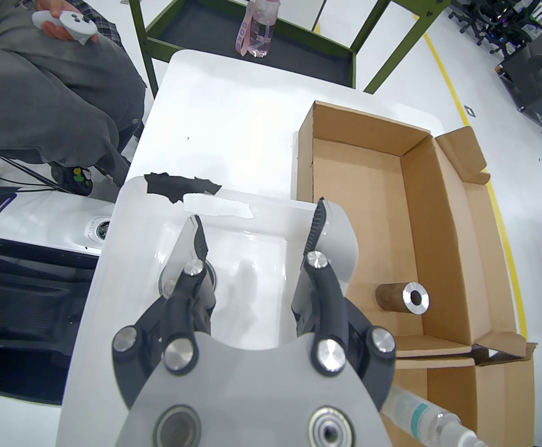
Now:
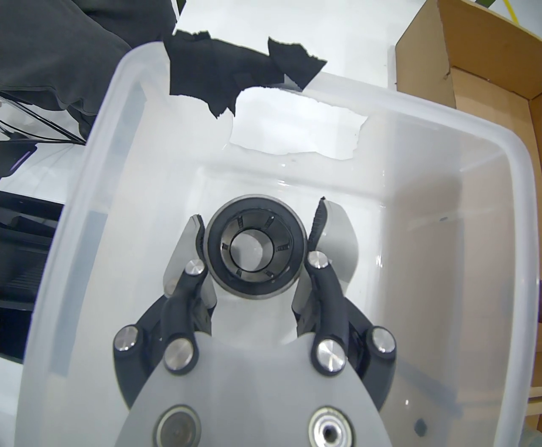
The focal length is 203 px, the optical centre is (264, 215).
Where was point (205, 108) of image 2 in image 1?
[167, 199]
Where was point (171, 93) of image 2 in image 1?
[147, 192]
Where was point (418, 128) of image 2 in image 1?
[274, 207]
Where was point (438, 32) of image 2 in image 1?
[311, 135]
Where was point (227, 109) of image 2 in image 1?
[178, 200]
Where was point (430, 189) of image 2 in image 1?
[301, 231]
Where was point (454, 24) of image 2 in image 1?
[331, 120]
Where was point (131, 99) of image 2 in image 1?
[128, 203]
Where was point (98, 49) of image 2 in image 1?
[83, 122]
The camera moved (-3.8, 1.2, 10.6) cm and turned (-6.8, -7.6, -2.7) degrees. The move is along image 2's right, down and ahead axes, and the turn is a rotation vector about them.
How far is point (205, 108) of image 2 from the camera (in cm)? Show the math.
Match in image 1: (167, 199)
Lens distortion: small
Without the rotation = (167, 199) rotated by (6.8, 7.6, 2.7) degrees = (198, 172)
Disparity in y = 172 - 108 = 64 px
Pixels from centre = 172 - 215 = -43 px
Depth = (focal length × move down - pixels from centre × move ahead) / disparity = (203 × 1.2 - (-43) × 10.6) / 64 = (243.6 - (-455.8)) / 64 = 699.4 / 64 = 10.9 cm
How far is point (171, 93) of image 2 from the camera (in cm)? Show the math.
Match in image 1: (147, 192)
Lens distortion: small
Without the rotation = (147, 192) rotated by (6.8, 7.6, 2.7) degrees = (180, 165)
Disparity in y = 165 - 93 = 72 px
Pixels from centre = 165 - 215 = -50 px
Depth = (focal length × move down - pixels from centre × move ahead) / disparity = (203 × 1.2 - (-50) × 10.6) / 72 = (243.6 - (-530)) / 72 = 773.6 / 72 = 10.7 cm
